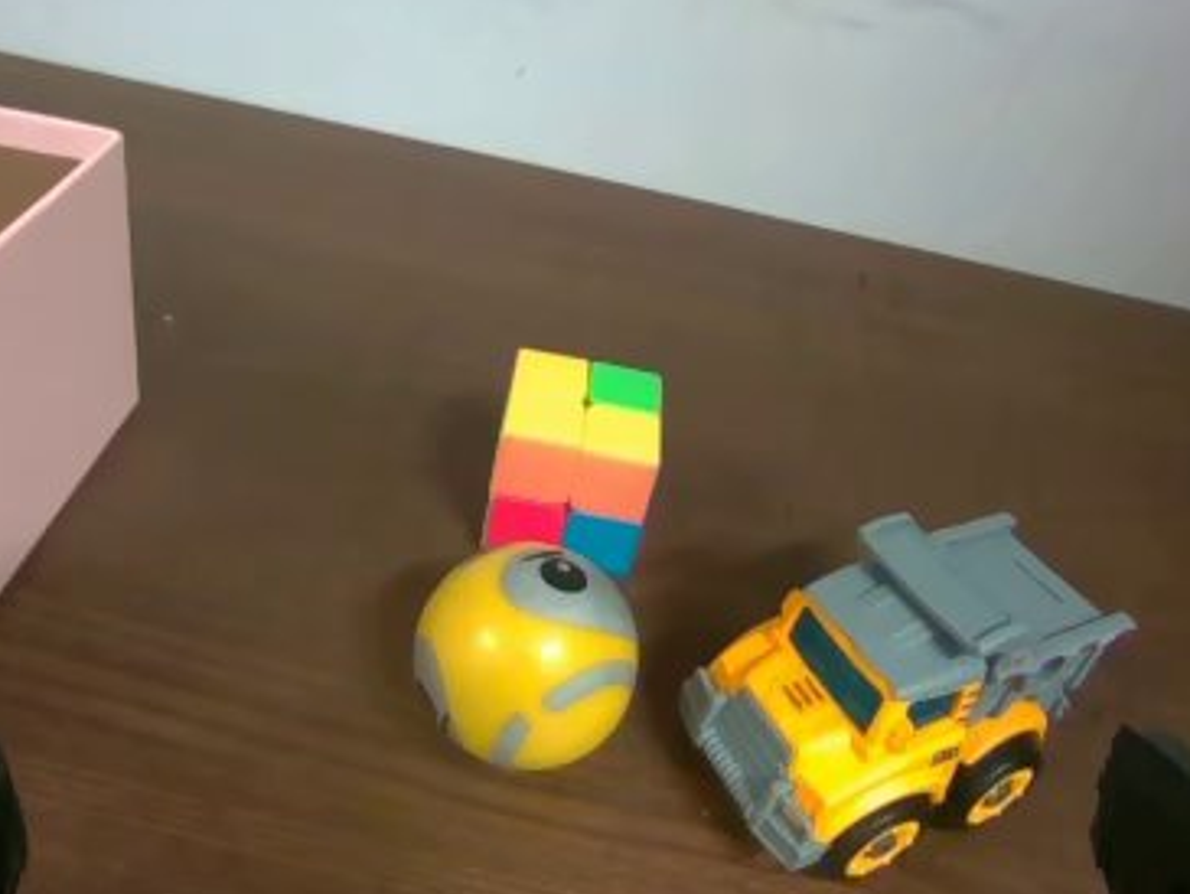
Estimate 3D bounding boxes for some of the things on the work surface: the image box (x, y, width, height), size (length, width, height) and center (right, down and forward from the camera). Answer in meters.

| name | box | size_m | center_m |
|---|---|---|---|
| yellow toy dump truck | [681, 516, 454, 362] | [0.095, 0.058, 0.066] | [0.078, 0.067, 0.286] |
| yellow ball | [414, 545, 225, 225] | [0.053, 0.037, 0.057] | [-0.019, 0.061, 0.270] |

